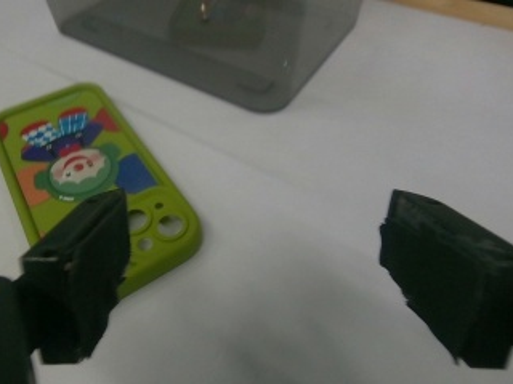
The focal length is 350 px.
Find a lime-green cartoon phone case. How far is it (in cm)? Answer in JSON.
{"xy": [71, 151], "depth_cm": 20.2}
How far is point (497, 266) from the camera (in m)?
0.060
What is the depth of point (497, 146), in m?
0.214
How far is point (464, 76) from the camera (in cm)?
25.8
